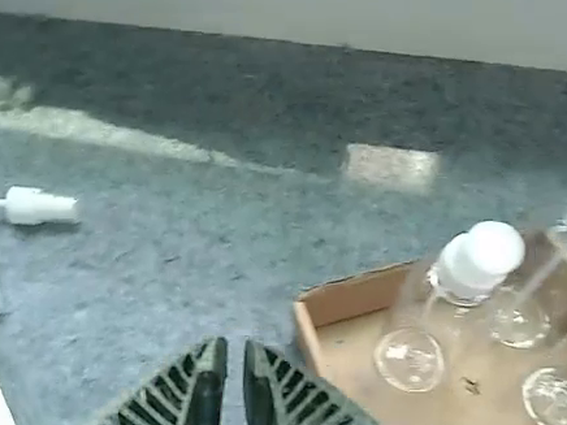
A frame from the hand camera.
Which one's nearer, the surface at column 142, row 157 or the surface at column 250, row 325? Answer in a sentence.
Out of the surface at column 142, row 157 and the surface at column 250, row 325, closest to the camera is the surface at column 250, row 325.
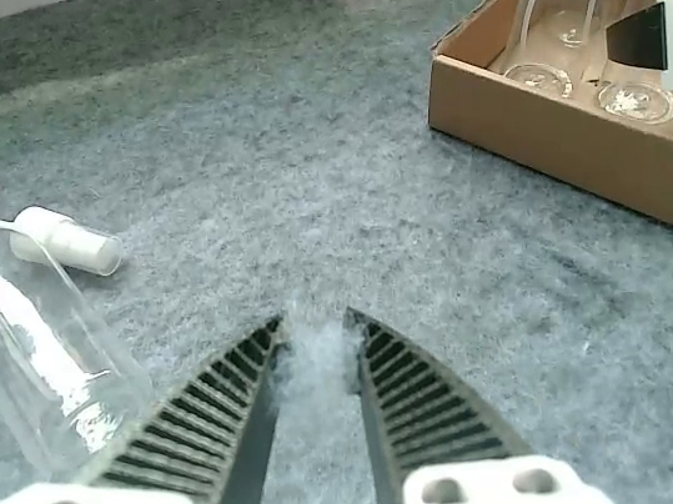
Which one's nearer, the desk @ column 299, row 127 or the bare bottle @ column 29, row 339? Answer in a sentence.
Out of the desk @ column 299, row 127 and the bare bottle @ column 29, row 339, closest to the camera is the bare bottle.
